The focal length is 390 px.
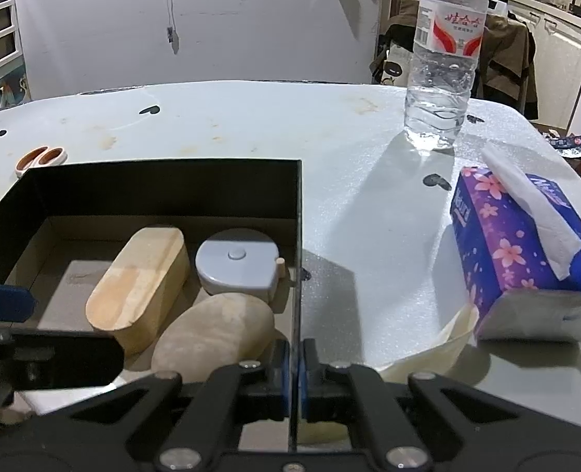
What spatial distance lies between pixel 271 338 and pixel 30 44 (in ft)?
4.309

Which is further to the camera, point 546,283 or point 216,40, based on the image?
point 216,40

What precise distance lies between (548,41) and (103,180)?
2148mm

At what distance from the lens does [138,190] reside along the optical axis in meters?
0.241

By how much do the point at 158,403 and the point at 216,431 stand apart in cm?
1.6

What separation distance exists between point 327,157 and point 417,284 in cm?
16.7

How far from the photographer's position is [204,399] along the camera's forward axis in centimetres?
7.5

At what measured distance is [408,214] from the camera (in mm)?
299

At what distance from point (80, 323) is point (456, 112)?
1.240 feet

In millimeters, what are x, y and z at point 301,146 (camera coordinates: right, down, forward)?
(11, -89, 378)

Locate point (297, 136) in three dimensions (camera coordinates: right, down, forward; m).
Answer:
(0.007, -0.104, 0.395)

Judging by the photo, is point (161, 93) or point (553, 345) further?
point (161, 93)

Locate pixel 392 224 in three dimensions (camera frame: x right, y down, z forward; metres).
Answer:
(0.078, -0.009, 0.290)

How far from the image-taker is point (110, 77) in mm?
1042

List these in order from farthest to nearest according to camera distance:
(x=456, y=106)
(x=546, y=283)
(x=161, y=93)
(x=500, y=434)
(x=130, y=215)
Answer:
1. (x=161, y=93)
2. (x=456, y=106)
3. (x=130, y=215)
4. (x=546, y=283)
5. (x=500, y=434)

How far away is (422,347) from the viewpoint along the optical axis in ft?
0.681

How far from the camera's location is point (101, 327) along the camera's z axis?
0.183m

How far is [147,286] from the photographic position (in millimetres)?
206

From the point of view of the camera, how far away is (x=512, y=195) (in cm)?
21.2

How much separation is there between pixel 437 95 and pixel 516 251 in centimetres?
21.7

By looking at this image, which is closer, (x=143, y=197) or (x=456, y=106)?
(x=143, y=197)

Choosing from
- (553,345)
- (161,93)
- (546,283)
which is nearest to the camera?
(546,283)

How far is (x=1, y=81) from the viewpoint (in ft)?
2.875
